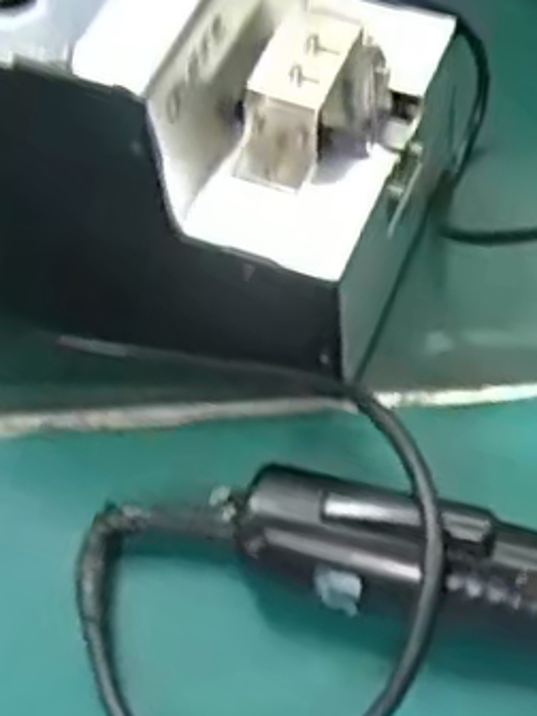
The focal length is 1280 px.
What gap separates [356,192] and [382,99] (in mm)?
36

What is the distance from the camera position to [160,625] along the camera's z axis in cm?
42.4

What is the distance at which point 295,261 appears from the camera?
0.403 meters

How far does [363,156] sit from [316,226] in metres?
0.034

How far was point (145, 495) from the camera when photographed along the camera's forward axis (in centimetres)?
47.0

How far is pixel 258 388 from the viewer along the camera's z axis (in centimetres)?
46.2

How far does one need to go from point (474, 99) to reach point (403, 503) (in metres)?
0.184

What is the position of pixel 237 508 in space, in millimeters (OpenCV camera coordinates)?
(-10, 49, 418)

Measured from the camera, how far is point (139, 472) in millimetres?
470

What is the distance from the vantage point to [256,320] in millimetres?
438

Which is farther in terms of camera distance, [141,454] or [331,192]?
[141,454]

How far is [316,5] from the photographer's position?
45.0 cm

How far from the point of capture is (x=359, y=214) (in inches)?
16.44

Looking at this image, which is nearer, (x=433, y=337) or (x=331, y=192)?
(x=331, y=192)

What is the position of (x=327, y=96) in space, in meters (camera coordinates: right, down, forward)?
(0.019, -0.084, 0.410)

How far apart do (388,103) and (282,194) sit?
0.052 metres

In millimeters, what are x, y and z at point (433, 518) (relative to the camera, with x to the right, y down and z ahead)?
(50, 49, 387)

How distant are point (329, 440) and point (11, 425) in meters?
0.117

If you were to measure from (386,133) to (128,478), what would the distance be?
0.156 metres

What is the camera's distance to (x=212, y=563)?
0.436 meters
